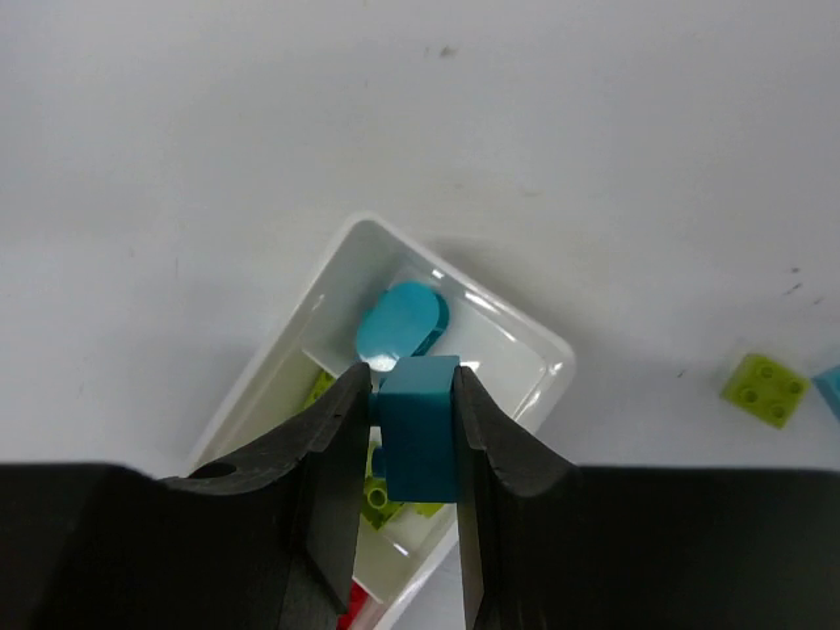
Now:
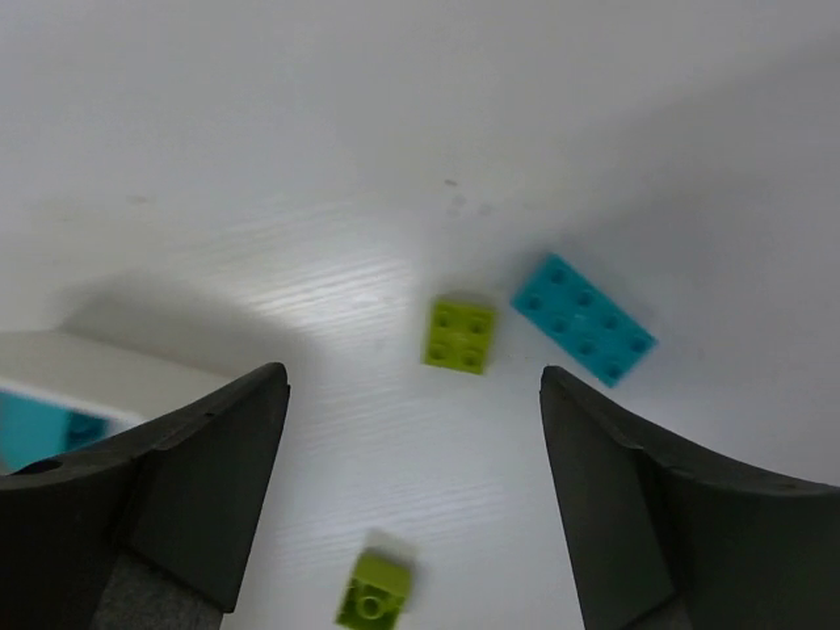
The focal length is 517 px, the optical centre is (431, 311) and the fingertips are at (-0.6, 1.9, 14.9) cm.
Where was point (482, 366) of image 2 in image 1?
[784, 422]
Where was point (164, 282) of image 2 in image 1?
[517, 259]
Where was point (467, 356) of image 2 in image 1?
[779, 409]
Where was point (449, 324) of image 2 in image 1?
[769, 377]
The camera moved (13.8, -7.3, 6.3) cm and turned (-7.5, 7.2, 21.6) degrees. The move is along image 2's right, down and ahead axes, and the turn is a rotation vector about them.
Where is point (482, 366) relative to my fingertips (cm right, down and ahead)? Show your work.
Same point in image 1: (784, 422)
Lens distortion: small
Corrected for the turn = (784, 422) rotated by (7.5, -7.2, -21.6) degrees = (698, 234)
Disparity in x = 698 − 482 = 216 px
Pixels from centre = 698 − 431 = 267 px
Depth = (focal length × move right − pixels from centre × move ahead) / disparity = (517 × 13.8 − 267 × 6.3) / 216 = (7134.6 − 1682.1) / 216 = 5452.5 / 216 = 25.2 cm
Right of the camera = (x − centre x) × depth / focal length = (482 − 431) × 25.2 / 517 = 2.5 cm
Down from the camera = (y − centre y) × depth / focal length = (366 − 311) × 25.2 / 517 = 2.7 cm
From the fingertips = (right, down, depth) − fingertips = (2.5, 2.7, 25.2) − (-0.6, 1.9, 14.9) = (3.1, 0.8, 10.3) cm
Between the fingers? no
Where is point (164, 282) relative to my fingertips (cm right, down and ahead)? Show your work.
Same point in image 1: (517, 259)
Lens distortion: small
Corrected for the turn = (517, 259) rotated by (7.5, -7.2, -21.6) degrees = (416, 175)
Disparity in x = 416 − 164 = 252 px
Pixels from centre = 416 − 431 = -15 px
Depth = (focal length × move right − pixels from centre × move ahead) / disparity = (517 × 13.8 − (-15) × 6.3) / 252 = (7134.6 − (-94.5)) / 252 = 7229.1 / 252 = 28.7 cm
Right of the camera ≈ -15.0 cm
Down from the camera ≈ -1.6 cm
From the fingertips = (right, down, depth) − fingertips = (-15.0, -1.6, 28.7) − (-0.6, 1.9, 14.9) = (-14.4, -3.5, 13.8) cm
Between the fingers? no
